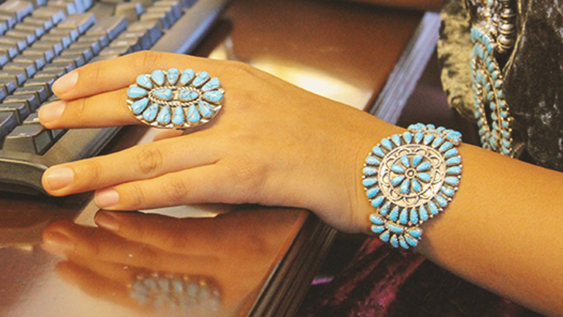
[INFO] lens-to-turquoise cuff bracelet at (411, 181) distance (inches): 22.4
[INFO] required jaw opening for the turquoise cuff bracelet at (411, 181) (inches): 2.5
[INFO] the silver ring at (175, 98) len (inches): 1.9
